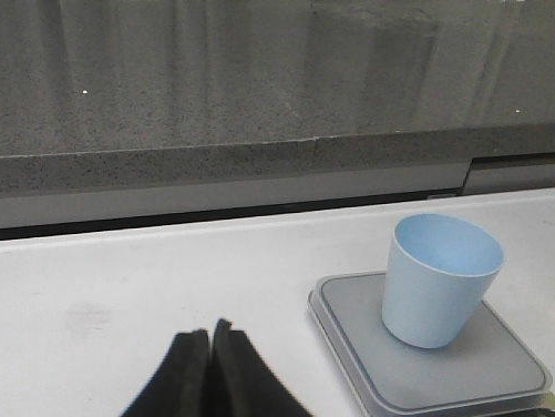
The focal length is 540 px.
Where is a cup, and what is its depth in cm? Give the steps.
Location: (435, 281)
Opposite edges: (423, 349), (456, 217)
Apparent span = √((456 - 423)² + (349 - 217)²) = 136 px
Real span ≈ 10.2 cm
Depth = focal length · real span / apparent span = 540 · 10.2 / 136 = 40.5 cm
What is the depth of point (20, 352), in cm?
44.9
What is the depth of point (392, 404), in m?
0.380
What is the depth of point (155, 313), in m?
0.492
